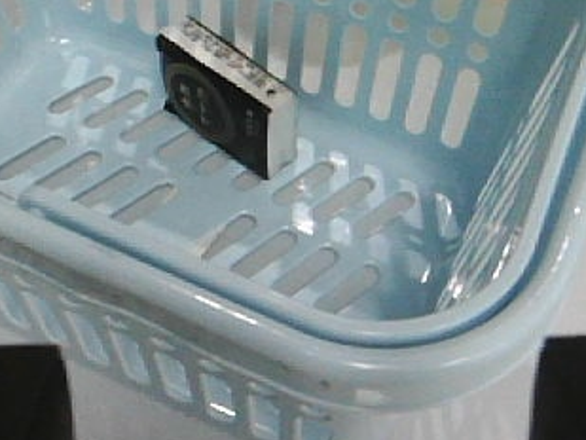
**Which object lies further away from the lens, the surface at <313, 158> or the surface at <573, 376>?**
The surface at <313, 158>.

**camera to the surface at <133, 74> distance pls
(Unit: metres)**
Approx. 0.503 meters.

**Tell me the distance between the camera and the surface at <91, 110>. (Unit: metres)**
Approx. 0.489 meters.

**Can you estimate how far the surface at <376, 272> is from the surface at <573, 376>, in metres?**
Approx. 0.340 meters.

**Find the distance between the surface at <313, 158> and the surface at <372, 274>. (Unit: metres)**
Approx. 0.072 meters.

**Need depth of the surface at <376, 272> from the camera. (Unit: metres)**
Approx. 0.445 meters.

